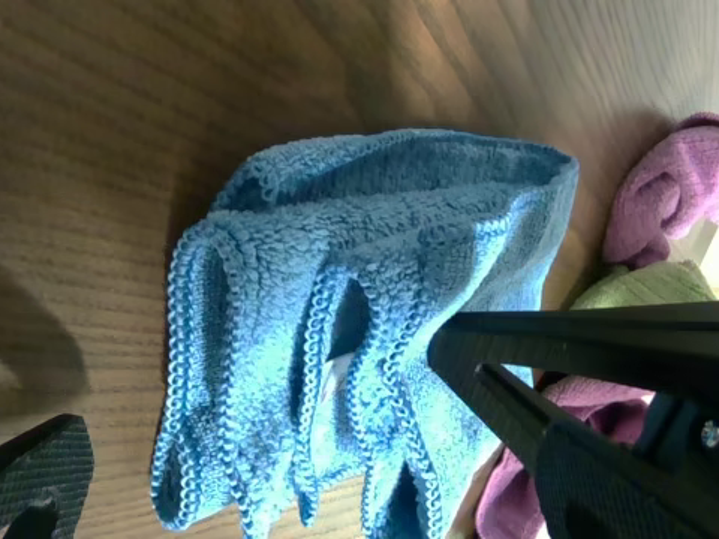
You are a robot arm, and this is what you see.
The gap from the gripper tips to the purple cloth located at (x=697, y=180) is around 14.8 inches.
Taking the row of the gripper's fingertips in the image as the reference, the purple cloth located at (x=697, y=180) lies above it.
